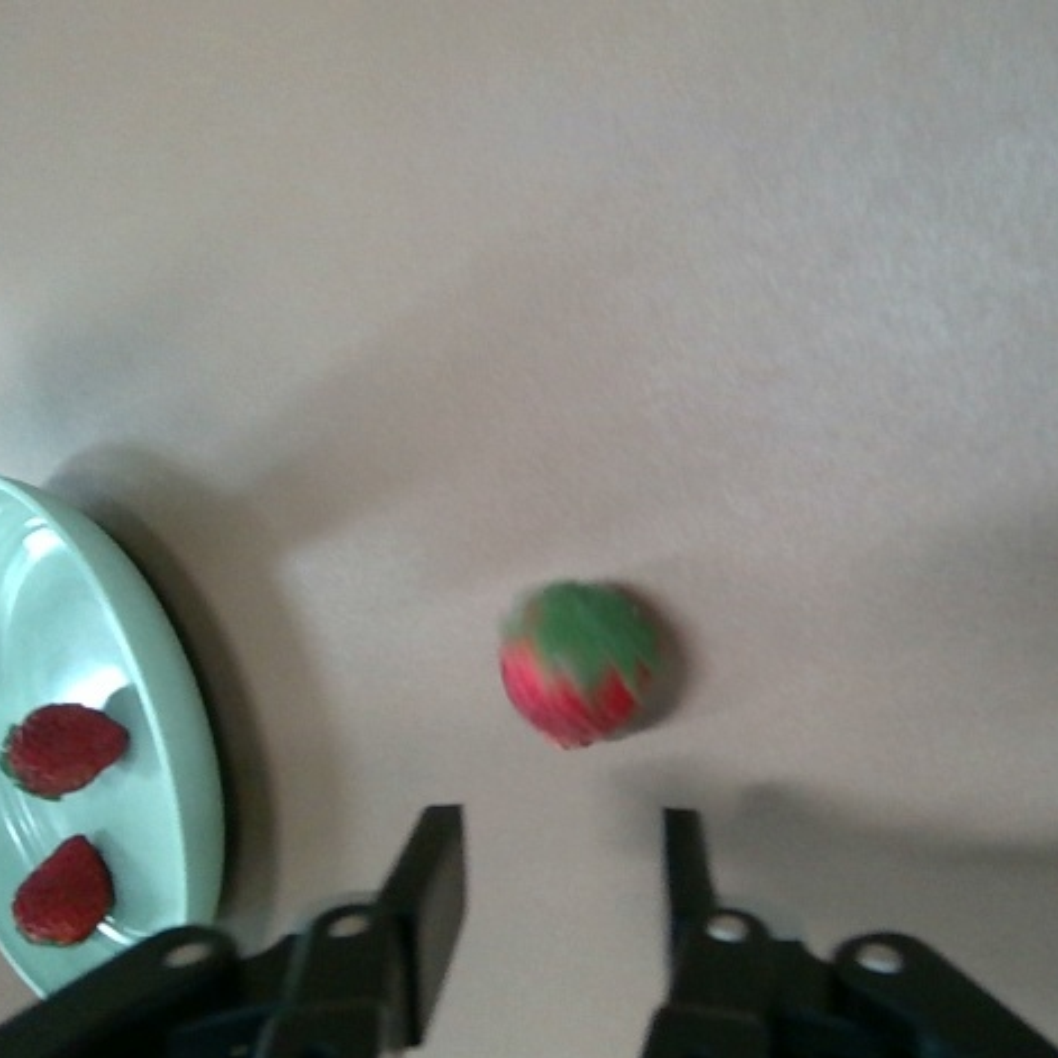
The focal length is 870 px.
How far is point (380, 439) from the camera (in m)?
0.21
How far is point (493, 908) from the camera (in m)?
0.22
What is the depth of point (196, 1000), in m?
0.10
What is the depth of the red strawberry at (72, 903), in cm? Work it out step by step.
True size ≈ 2.9 cm
Edges: (37, 868), (95, 926)
Apparent size = √((95 − 37)² + (926 − 868)²) = 82 px
Distance = focal length × true size / apparent size = 870 × 2.9 / 82 = 30.8 cm
